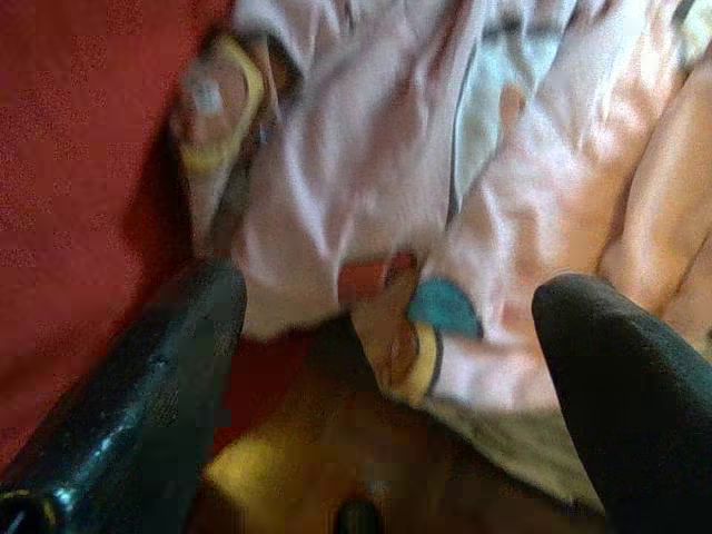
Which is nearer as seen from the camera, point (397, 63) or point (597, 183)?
point (397, 63)

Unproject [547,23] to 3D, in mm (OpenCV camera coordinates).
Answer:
(135, -167, 308)

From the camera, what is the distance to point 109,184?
6.91 inches

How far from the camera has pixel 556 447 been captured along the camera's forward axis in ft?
1.254

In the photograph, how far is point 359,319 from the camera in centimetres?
35.1

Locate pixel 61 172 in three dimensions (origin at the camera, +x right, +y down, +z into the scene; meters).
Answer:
(-0.095, -0.030, 0.145)

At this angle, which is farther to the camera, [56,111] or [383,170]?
[383,170]

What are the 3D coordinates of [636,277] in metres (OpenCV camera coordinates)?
(0.165, 0.008, 0.258)

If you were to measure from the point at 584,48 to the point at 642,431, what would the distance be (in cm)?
34.6

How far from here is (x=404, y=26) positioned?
10.59 inches

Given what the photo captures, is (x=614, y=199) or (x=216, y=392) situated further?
(x=614, y=199)

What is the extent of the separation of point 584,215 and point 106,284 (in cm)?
29.1

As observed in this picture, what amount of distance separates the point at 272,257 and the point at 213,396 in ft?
0.565

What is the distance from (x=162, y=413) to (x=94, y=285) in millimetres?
165

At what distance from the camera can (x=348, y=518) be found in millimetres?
645

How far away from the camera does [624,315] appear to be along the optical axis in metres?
0.075

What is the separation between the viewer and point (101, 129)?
0.154 metres

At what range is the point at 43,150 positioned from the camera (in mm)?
132

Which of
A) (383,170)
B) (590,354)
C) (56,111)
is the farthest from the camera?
(383,170)

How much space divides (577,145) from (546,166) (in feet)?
0.123

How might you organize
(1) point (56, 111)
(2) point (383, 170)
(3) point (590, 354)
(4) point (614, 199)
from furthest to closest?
(4) point (614, 199) > (2) point (383, 170) > (1) point (56, 111) > (3) point (590, 354)

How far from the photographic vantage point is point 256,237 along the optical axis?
0.249m

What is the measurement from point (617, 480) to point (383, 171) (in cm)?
20.5
